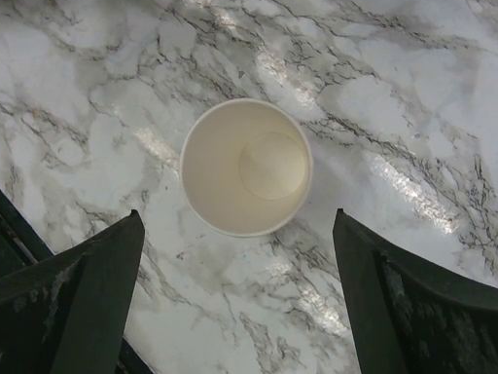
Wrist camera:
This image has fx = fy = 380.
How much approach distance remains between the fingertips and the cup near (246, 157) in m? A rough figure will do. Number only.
0.16
